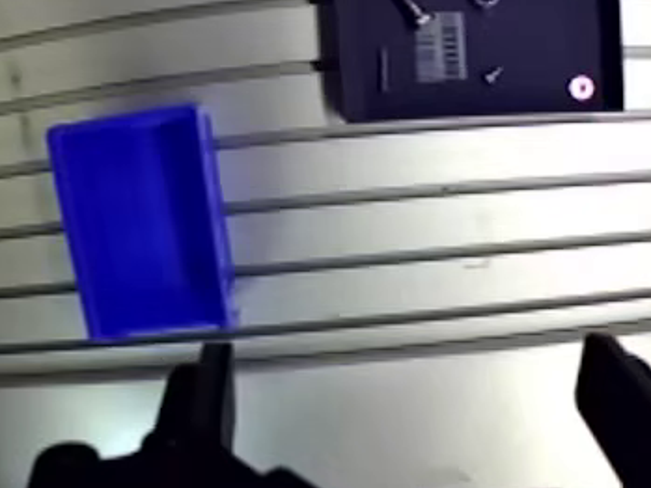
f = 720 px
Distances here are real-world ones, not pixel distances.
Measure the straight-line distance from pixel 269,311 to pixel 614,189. 0.293 m
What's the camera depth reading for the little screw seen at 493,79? 0.508 m
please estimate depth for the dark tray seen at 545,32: 0.500 m
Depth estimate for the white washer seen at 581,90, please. 0.511 m
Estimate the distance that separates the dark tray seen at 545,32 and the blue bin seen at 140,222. 0.337 m
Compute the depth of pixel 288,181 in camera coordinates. 0.532 m
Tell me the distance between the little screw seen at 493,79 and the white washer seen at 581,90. 0.071 m
